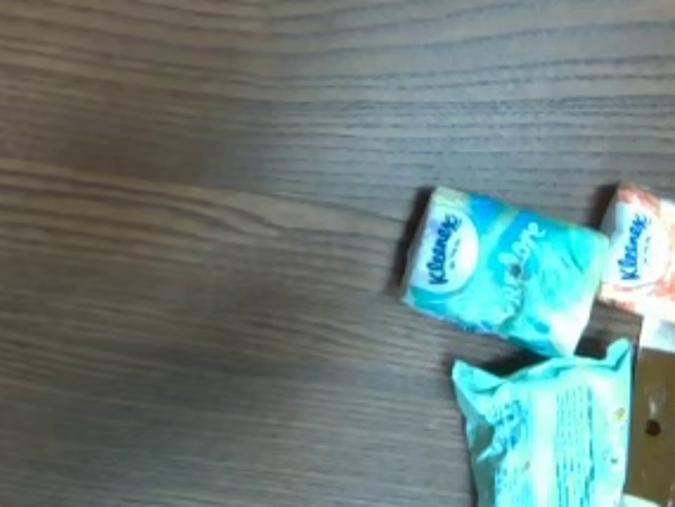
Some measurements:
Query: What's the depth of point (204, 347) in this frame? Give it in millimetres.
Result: 344 mm
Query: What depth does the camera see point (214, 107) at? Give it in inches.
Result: 13.1 in
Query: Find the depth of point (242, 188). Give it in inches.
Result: 13.3 in
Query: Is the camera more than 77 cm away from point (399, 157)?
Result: no
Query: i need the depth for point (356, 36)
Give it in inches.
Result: 13.1 in
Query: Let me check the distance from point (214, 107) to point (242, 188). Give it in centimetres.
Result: 3.7 cm
